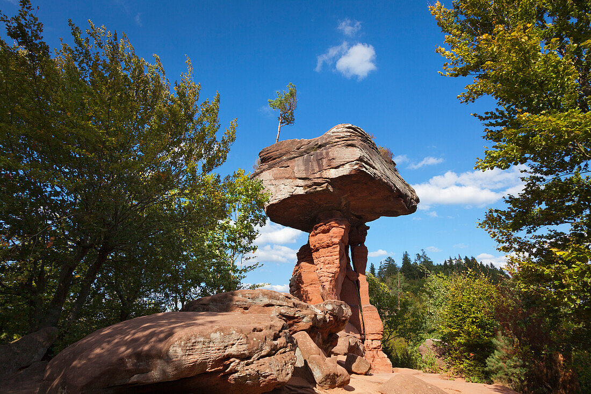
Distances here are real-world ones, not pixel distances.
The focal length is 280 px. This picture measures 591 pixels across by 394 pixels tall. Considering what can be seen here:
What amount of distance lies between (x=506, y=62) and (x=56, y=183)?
13.4 meters

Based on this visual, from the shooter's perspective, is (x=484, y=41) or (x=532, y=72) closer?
(x=532, y=72)

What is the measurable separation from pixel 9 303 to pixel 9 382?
3457 millimetres

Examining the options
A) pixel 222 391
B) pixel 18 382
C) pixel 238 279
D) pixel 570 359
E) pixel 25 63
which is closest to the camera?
pixel 222 391

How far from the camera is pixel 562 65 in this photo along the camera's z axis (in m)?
8.19

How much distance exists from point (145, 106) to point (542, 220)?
14.2m

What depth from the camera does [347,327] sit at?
18172 millimetres

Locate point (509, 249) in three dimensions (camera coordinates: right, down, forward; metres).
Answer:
(7.41, 1.80, 9.79)

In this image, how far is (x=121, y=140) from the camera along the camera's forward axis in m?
8.01

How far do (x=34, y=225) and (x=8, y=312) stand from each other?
2.71m

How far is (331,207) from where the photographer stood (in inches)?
722

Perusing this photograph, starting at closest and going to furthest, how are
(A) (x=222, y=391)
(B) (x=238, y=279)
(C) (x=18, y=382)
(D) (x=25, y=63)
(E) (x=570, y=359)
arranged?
(A) (x=222, y=391) < (C) (x=18, y=382) < (D) (x=25, y=63) < (E) (x=570, y=359) < (B) (x=238, y=279)

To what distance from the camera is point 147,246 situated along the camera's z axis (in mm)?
9742

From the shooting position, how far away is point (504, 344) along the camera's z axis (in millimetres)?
11914

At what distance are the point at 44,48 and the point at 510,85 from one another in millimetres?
14086

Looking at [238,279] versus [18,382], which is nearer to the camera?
[18,382]

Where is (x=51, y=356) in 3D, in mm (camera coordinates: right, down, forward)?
(-6565, 4300, 7621)

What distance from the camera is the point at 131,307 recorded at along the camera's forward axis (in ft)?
35.2

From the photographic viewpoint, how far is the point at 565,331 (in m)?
9.53

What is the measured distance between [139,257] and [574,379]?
15640 mm

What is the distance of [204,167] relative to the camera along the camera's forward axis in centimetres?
1186

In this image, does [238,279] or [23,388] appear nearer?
[23,388]

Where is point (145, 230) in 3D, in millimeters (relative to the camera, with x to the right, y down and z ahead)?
(-5179, 1172, 9789)
